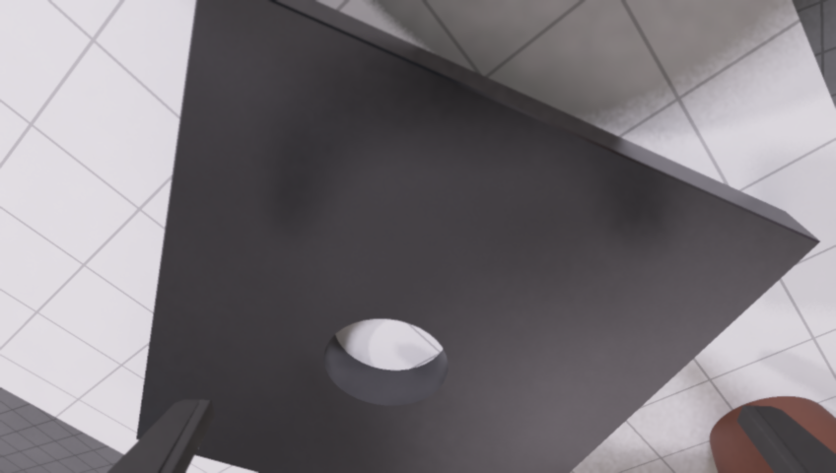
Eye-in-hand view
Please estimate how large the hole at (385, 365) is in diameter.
4 cm.
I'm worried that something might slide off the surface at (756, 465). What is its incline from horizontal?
88 degrees.
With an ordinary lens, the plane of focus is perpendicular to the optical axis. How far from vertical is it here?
57 degrees.
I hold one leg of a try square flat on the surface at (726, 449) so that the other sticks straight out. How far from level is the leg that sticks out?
7 degrees.
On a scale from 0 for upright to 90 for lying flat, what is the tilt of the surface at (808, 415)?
8 degrees.
